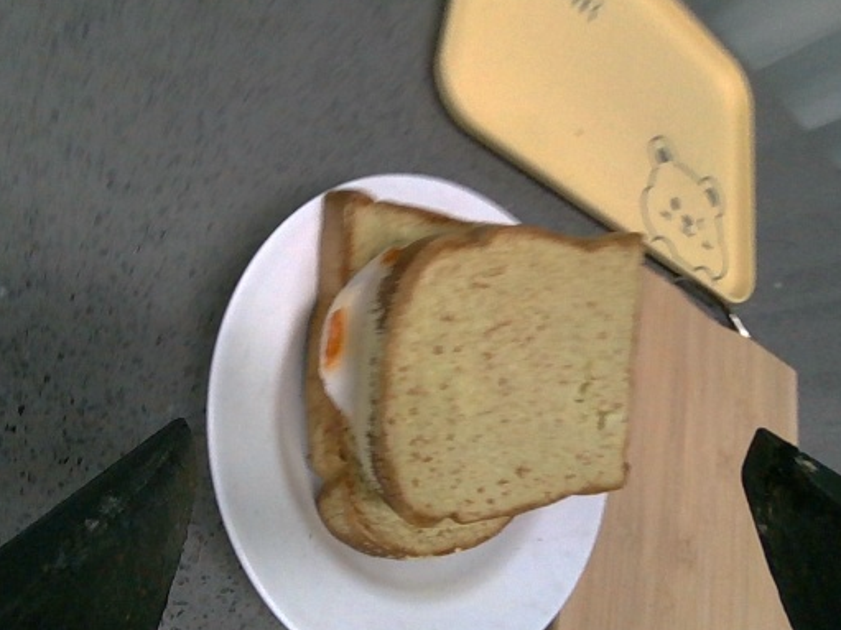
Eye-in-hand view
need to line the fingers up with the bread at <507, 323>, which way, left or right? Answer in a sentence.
In the photo, the bread at <507, 323> is found to the right of the gripper.
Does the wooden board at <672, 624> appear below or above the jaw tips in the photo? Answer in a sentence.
The wooden board at <672, 624> appears below the jaw tips in the photo.
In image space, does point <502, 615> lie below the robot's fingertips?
Yes.
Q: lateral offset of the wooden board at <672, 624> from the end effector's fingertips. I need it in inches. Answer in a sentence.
Laterally, the wooden board at <672, 624> lies away from the gripper tips by 5.3 in right.
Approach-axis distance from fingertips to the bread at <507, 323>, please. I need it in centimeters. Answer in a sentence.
The approach depth from the fingertips to the bread at <507, 323> is about 12.6 cm.
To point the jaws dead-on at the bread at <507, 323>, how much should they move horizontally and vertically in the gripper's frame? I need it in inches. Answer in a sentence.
In the end effector's frame, pointing the fingers straight at the bread at <507, 323> calls for a shift of 1.1 in right and 1.8 in down.
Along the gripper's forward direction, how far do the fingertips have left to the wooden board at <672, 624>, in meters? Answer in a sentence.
The wooden board at <672, 624> lies ahead of the gripper tips, along the gripper axis, by 0.146 m.
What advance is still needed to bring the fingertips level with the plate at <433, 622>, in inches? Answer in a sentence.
The forward offset of the plate at <433, 622> from the gripper's fingertips along the tool axis is 3.3 in.
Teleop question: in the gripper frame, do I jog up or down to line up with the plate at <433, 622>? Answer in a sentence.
To aim directly at the plate at <433, 622>, the end effector must shift, in its own frame, down.
